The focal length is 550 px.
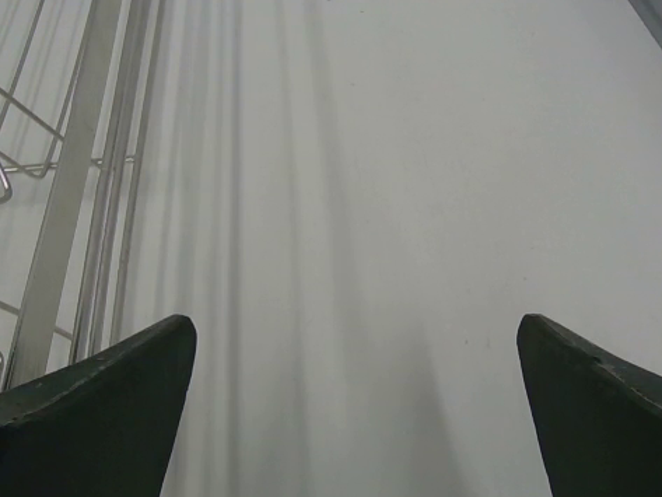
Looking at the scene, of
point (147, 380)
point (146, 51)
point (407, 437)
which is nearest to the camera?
point (147, 380)

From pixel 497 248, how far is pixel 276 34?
20.3cm

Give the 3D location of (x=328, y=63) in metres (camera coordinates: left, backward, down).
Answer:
(0.001, -0.337, -0.113)

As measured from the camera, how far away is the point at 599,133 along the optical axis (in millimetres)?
299

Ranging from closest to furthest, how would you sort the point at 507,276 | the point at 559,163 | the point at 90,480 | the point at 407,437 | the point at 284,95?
the point at 90,480, the point at 407,437, the point at 507,276, the point at 559,163, the point at 284,95

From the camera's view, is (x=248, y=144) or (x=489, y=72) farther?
(x=489, y=72)

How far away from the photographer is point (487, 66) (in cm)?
33.3

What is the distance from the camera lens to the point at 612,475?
0.302ft

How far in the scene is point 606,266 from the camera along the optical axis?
9.91 inches

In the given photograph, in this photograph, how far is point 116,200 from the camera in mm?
279

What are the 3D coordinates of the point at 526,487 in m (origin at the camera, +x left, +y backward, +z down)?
(-0.074, -0.200, 0.090)

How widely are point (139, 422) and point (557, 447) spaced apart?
0.294 feet

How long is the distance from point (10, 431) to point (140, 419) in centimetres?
4.1

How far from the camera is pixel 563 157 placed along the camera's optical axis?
29.0cm

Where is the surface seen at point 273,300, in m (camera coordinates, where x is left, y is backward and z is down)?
(0.025, -0.249, 0.023)

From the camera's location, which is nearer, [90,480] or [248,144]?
[90,480]

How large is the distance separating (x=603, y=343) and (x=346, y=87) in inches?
7.84

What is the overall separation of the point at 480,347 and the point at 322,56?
20.7 cm

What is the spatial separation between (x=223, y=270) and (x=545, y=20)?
27.1cm

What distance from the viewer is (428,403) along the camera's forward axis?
220 millimetres

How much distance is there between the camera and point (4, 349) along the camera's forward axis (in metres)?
0.242

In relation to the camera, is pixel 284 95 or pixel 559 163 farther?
pixel 284 95

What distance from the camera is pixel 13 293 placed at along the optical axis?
0.835 feet
